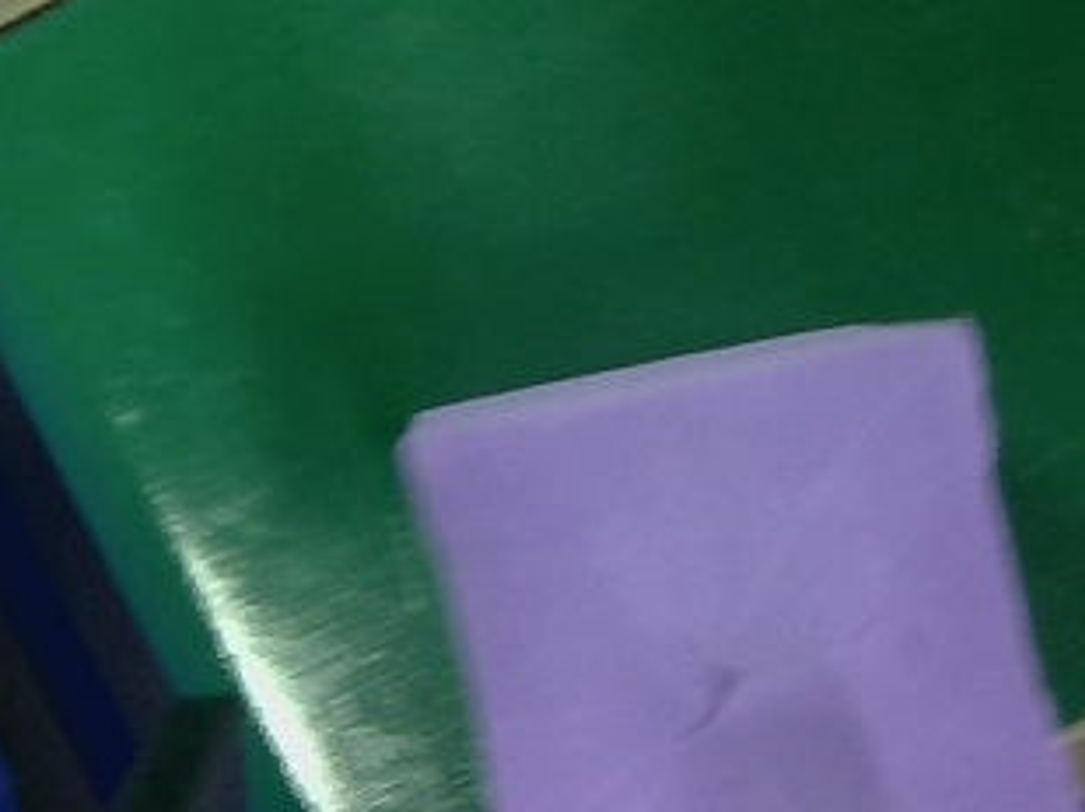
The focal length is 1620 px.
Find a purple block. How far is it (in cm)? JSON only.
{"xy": [757, 680], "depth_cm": 21.6}
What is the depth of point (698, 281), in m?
0.219
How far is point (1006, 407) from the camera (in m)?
0.220
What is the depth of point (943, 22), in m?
0.220
